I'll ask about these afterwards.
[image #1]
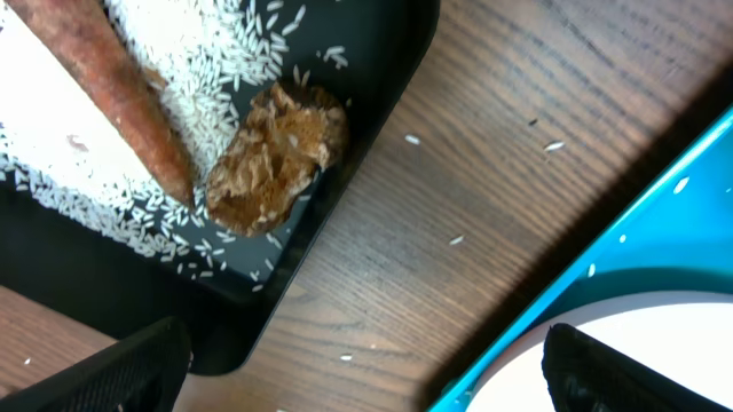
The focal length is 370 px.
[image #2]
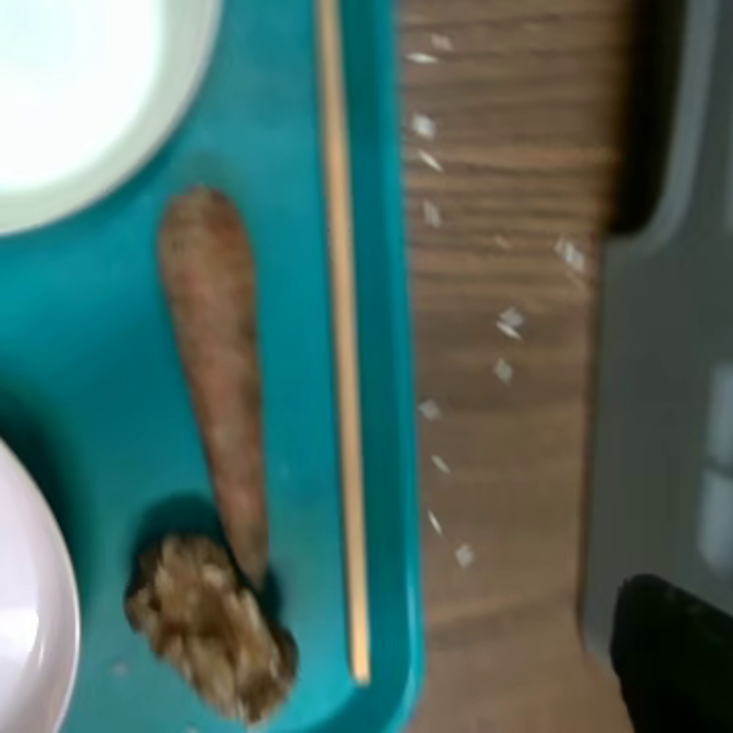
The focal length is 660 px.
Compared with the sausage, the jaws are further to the right in the image.
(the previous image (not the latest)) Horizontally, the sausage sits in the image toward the left.
